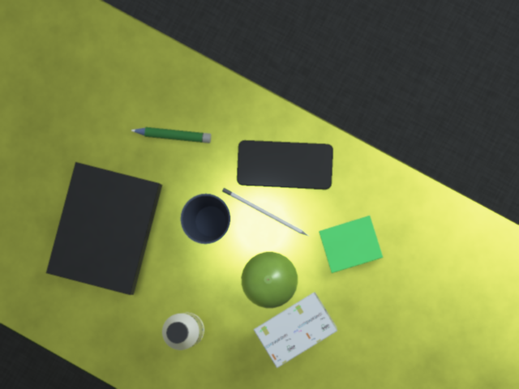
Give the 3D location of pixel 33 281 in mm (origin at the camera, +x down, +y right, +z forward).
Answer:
(131, -338, 2005)

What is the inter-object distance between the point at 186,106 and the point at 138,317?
323 millimetres

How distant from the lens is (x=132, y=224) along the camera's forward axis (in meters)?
1.97

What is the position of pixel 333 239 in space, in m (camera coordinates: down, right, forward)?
(0.065, 0.108, 1.948)

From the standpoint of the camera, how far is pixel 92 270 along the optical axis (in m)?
1.96

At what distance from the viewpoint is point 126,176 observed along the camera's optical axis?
1.97 meters

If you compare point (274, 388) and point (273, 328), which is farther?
point (274, 388)

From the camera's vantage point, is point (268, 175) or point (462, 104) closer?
point (268, 175)

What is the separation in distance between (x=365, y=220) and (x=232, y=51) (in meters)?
0.99

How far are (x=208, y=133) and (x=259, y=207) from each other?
0.14 m

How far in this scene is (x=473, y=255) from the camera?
1971mm

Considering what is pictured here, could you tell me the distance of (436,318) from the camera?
1.97 metres

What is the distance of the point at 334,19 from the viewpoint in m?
2.84

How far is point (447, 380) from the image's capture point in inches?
77.19

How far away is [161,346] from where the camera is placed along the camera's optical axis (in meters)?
1.99

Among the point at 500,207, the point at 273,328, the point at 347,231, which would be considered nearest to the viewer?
the point at 273,328

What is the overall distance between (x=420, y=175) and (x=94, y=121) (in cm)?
49.5

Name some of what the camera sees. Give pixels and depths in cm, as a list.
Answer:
- box (296,329): 182.4 cm
- pen (263,211): 198.5 cm
